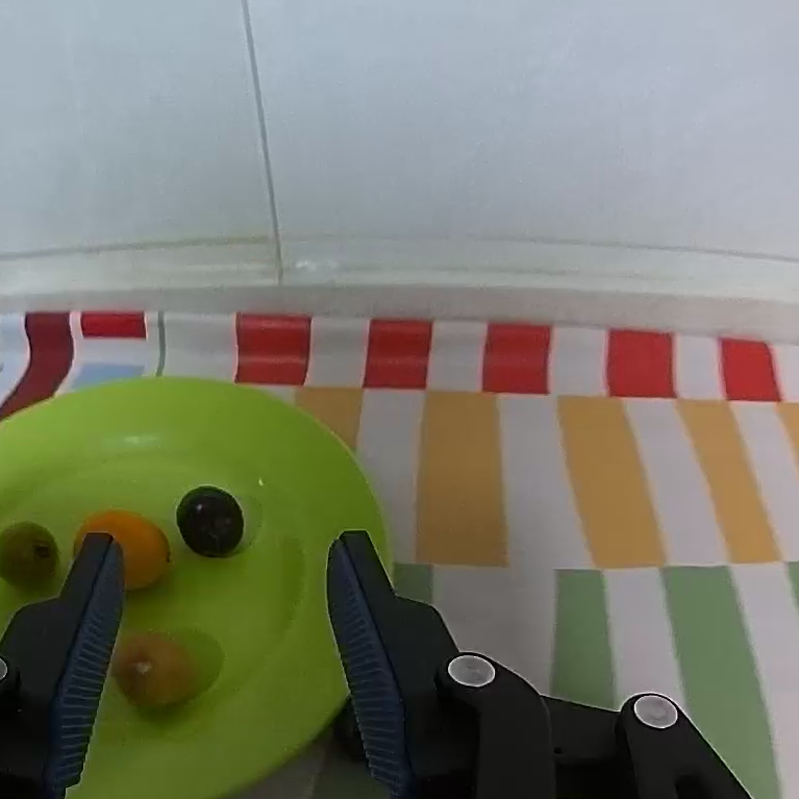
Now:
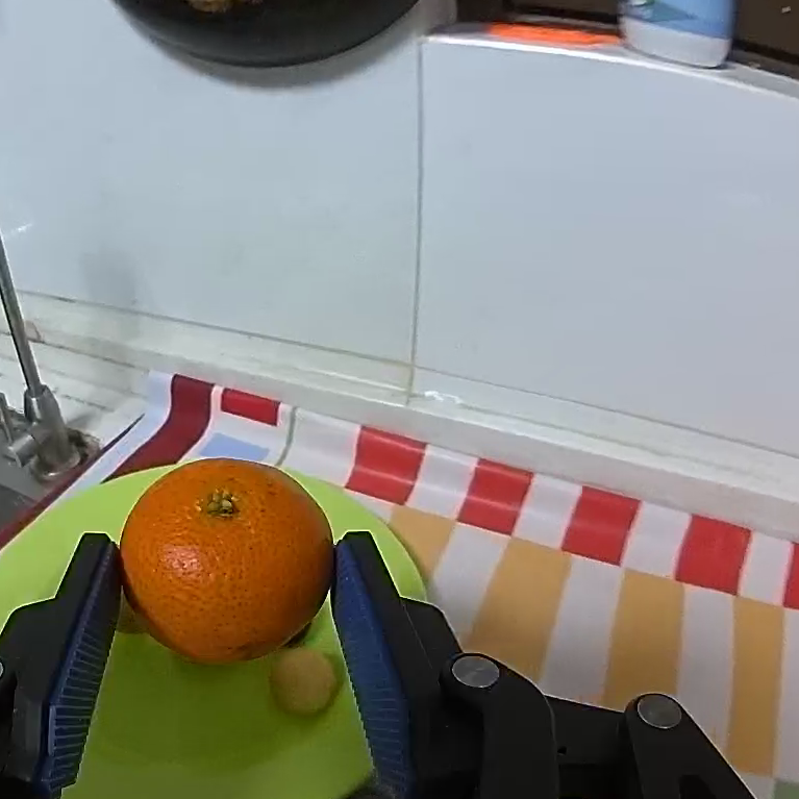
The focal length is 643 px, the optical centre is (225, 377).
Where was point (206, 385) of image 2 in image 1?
[62, 315]
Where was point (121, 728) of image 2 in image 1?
hidden
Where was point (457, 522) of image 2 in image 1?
[364, 388]
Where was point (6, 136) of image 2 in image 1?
out of view
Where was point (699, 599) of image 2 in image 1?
[641, 411]
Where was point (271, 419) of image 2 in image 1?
[138, 332]
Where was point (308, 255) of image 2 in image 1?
[144, 146]
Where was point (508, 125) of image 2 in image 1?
out of view
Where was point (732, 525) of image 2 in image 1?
[652, 332]
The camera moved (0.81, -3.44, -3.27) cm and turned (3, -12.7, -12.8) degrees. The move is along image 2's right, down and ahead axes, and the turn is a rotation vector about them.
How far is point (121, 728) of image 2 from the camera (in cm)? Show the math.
Same point in image 1: hidden, so can't triangulate
Depth by eye ≈ 24.5 cm
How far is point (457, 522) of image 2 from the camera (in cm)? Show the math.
Same point in image 1: (364, 388)
Lens distortion: too large to triangulate
Depth by eye ≈ 33.7 cm
